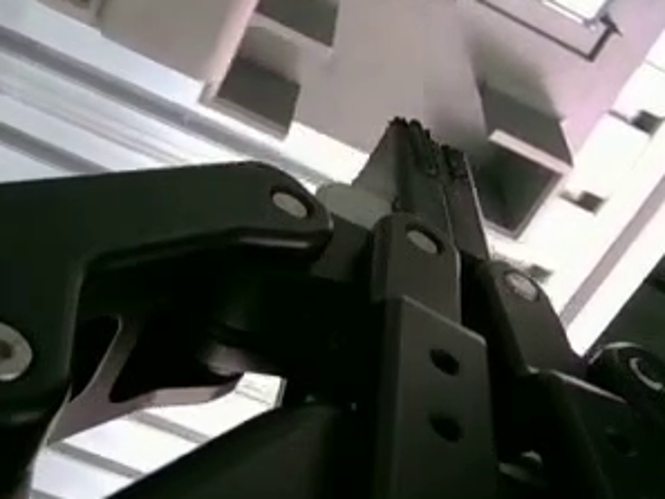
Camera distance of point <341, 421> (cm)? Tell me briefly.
Point <341, 421> sits 8.9 centimeters from the camera.

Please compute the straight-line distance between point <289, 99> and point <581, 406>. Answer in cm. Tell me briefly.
The actual distance between point <289, 99> and point <581, 406> is close to 23.8 centimeters.

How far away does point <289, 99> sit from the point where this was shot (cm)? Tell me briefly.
The range from the camera to point <289, 99> is 31.9 centimeters.

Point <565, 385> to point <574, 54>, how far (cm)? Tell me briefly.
The distance separating point <565, 385> and point <574, 54> is roughly 23.3 centimeters.

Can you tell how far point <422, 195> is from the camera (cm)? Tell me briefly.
The z-distance from the camera to point <422, 195> is 14.4 centimeters.

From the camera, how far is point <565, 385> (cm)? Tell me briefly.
In camera coordinates, point <565, 385> has a depth of 10.0 centimeters.

